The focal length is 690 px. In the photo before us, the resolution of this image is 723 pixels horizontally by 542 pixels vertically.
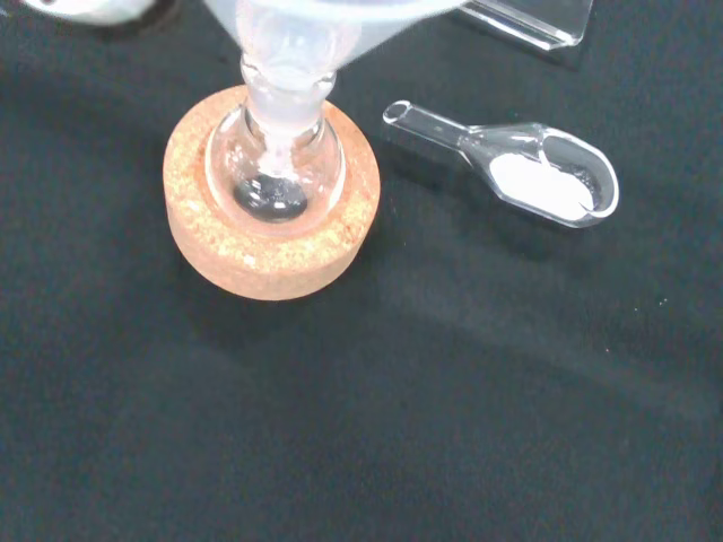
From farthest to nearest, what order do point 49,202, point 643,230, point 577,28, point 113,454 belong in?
point 577,28 → point 643,230 → point 49,202 → point 113,454

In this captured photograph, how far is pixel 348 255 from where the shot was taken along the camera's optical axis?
256mm

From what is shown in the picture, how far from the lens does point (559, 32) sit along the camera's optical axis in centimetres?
34.8

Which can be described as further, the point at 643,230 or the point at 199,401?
the point at 643,230

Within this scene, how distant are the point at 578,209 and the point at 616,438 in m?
0.097

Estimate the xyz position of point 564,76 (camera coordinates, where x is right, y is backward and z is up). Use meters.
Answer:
(0.097, -0.339, 0.096)

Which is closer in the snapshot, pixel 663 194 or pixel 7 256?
pixel 7 256

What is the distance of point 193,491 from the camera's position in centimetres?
23.2

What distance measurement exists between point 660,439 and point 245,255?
0.587 feet

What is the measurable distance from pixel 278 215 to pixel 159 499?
0.104m

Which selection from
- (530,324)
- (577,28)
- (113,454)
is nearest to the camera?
(113,454)

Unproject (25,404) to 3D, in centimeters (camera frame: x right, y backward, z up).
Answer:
(-11.2, -23.0, -4.4)

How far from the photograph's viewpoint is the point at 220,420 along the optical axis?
24.2 cm

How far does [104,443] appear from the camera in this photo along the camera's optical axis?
0.759 ft

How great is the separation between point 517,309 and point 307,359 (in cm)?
9.1

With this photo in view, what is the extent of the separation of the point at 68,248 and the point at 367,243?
11.3 centimetres

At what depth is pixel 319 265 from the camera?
0.802 ft

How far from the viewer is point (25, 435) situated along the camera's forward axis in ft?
0.745

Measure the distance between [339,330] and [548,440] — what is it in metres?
0.091

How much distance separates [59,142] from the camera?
26.7cm

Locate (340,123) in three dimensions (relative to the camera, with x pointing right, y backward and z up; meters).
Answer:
(-0.009, -0.264, 0.057)

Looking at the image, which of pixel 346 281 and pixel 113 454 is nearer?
pixel 113 454

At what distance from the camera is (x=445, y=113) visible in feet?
1.032
